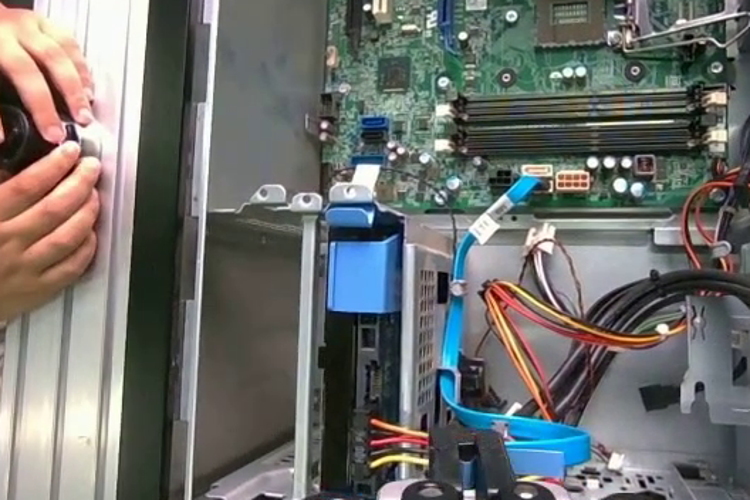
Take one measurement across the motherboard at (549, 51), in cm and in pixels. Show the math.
Real size ≈ 24.4 cm
Edges: (327, 51), (726, 51)
Size in pixels = 726 − 327 = 399 px
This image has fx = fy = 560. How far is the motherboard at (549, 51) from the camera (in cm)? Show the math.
Depth = focal length × real size / size in pixels = 560 × 24.4 / 399 = 34.2 cm
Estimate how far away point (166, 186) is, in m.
0.212
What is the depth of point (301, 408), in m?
0.212
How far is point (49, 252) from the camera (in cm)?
39.6
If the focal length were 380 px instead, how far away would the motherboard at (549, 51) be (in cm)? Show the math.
Depth = focal length × real size / size in pixels = 380 × 24.4 / 399 = 23.2 cm
